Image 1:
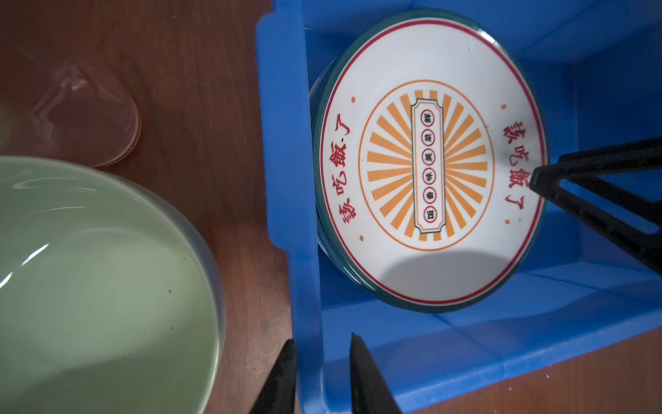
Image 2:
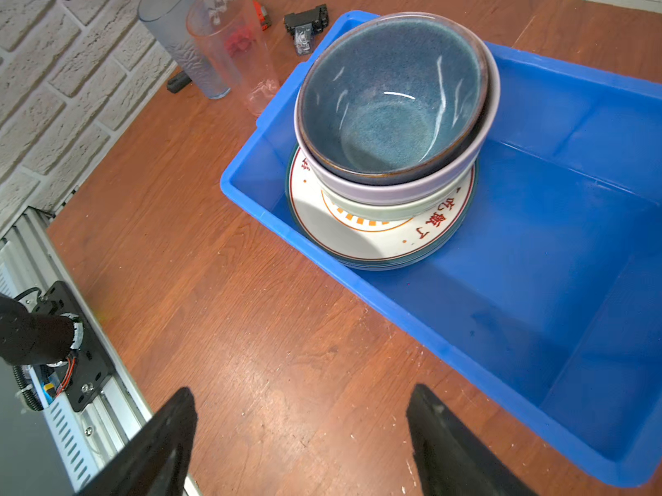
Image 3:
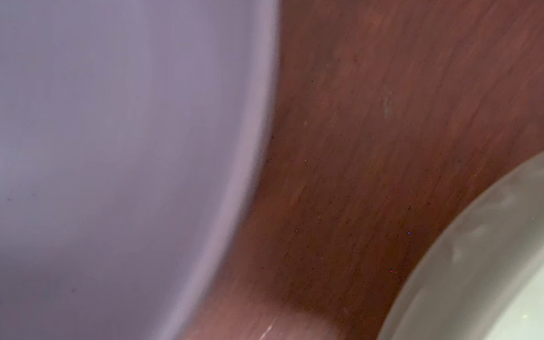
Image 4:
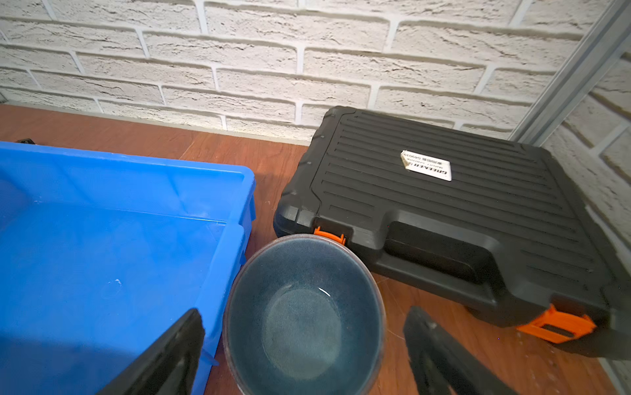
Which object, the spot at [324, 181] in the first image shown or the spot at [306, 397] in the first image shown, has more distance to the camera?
spot at [324, 181] in the first image shown
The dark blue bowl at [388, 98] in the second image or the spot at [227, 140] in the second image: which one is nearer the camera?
dark blue bowl at [388, 98] in the second image
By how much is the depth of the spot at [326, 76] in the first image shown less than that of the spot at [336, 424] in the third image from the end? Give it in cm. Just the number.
13.7
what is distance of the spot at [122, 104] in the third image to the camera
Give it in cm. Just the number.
12.0
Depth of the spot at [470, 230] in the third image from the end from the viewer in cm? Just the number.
31.6
